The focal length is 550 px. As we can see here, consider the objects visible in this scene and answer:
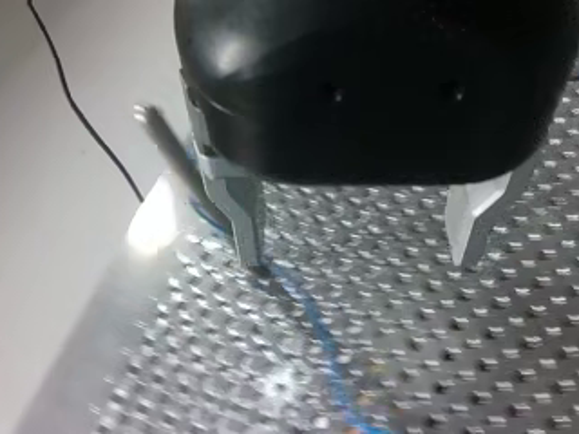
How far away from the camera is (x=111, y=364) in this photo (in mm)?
372

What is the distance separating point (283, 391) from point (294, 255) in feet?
0.308

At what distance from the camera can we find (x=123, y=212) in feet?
1.505

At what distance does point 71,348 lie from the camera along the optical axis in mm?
387

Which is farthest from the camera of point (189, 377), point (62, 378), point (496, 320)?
point (62, 378)

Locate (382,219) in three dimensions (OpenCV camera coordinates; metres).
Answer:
(0.065, 0.002, 0.378)

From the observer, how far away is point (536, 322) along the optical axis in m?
0.312

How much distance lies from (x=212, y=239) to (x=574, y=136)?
0.266 meters

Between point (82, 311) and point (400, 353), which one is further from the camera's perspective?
point (82, 311)

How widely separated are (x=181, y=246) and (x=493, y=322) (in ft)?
0.734

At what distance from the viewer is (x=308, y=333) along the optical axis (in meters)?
0.346

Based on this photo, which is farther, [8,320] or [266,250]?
[8,320]

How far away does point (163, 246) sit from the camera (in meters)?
0.415

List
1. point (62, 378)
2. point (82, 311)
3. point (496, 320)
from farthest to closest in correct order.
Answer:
point (82, 311), point (62, 378), point (496, 320)

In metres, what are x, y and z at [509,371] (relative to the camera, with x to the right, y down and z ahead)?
(0.123, 0.087, 0.302)

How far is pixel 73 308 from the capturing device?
0.415 meters

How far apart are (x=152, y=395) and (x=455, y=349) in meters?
0.190

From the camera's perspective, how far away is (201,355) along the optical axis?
0.358 metres

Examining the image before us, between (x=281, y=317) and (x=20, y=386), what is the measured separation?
0.189 m

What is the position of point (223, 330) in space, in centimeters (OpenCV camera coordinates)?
(-4.4, 7.5, 36.4)

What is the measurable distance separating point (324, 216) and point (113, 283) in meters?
0.162

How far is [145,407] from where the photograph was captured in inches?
13.72

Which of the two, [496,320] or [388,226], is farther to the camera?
[388,226]
